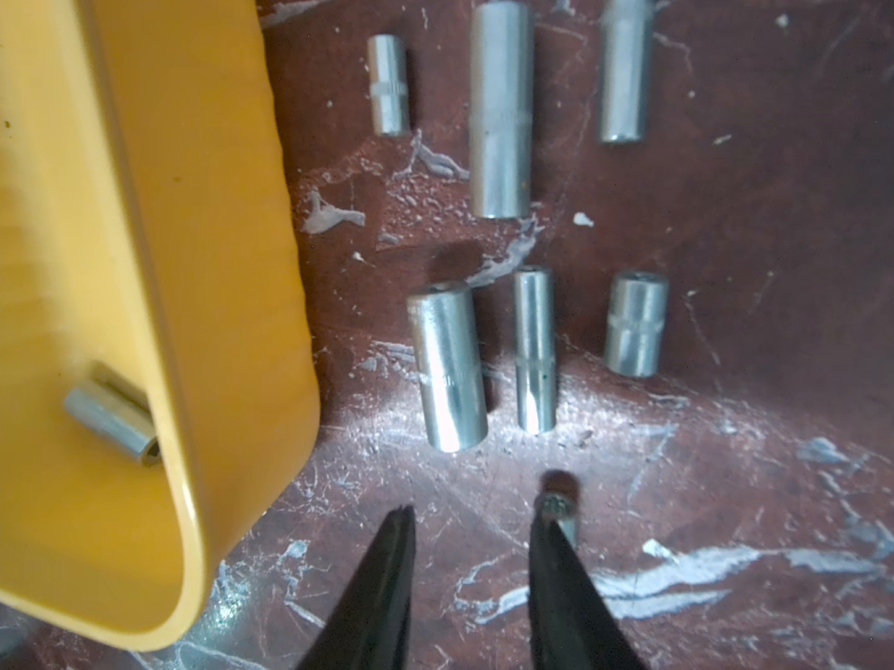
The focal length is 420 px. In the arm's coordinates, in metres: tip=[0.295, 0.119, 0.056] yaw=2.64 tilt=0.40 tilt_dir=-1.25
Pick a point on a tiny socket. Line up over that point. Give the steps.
Tiny socket: at (554, 504)
Where the gripper would land: (513, 427)
Offset right in the picture ≈ 0.015 m
Offset up in the picture ≈ -0.021 m
Picture right, in the arm's axes = (cos(yaw), sin(yaw)) = (cos(2.64), sin(2.64)) = (-0.877, 0.481)
Picture up, in the arm's axes = (-sin(yaw), cos(yaw)) = (-0.481, -0.877)
Move = offset right × picture right + offset up × picture up = 0.015 × (-0.877, 0.481) + (-0.021) × (-0.481, -0.877) = (-0.003, 0.026) m
New position = tip + move = (0.295, 0.119) + (-0.003, 0.026) = (0.292, 0.145) m
Distance to move = √((-0.003)² + 0.026²) = 0.026 m
Lined up to begin with (within 0.02 m)? 0.026 ≥ 0.02, so no
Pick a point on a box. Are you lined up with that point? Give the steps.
Box: at (191, 186)
Where the gripper would land: (513, 427)
Offset right in the picture ≈ -0.069 m
Offset up in the picture ≈ 0.072 m
Picture right, in the arm's axes = (cos(yaw), sin(yaw)) = (cos(2.64), sin(2.64)) = (-0.877, 0.481)
Picture up, in the arm's axes = (-sin(yaw), cos(yaw)) = (-0.481, -0.877)
Move = offset right × picture right + offset up × picture up = -0.069 × (-0.877, 0.481) + 0.072 × (-0.481, -0.877) = (0.026, -0.096) m
New position = tip + move = (0.295, 0.119) + (0.026, -0.096) = (0.321, 0.023) m
Distance to move = √(0.026² + (-0.096)²) = 0.099 m
Lined up (within 0.02 m)? 0.099 ≥ 0.02, so no
